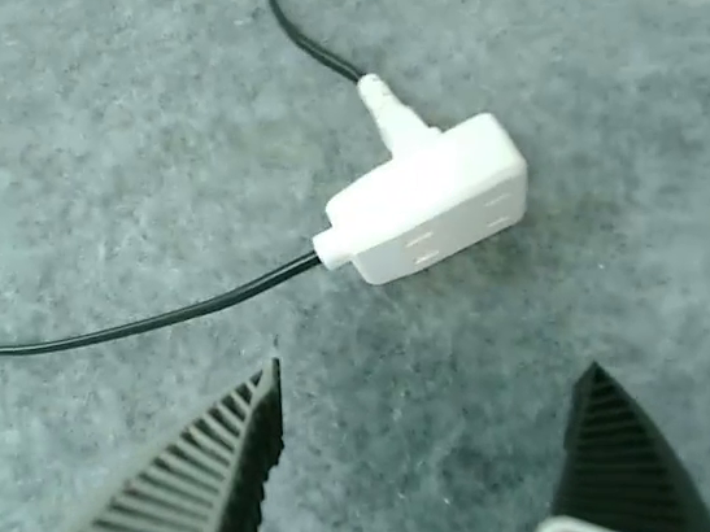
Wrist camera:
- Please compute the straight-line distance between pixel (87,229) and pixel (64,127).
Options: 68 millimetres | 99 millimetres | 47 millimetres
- 47 millimetres
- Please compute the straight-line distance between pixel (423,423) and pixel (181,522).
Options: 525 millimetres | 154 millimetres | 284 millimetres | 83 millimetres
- 83 millimetres
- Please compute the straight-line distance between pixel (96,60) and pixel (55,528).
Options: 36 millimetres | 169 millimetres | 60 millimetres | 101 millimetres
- 169 millimetres
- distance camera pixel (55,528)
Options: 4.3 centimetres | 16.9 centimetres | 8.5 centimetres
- 16.9 centimetres
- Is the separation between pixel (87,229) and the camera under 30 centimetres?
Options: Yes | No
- Yes
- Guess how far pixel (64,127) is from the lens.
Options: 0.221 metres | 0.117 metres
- 0.221 metres
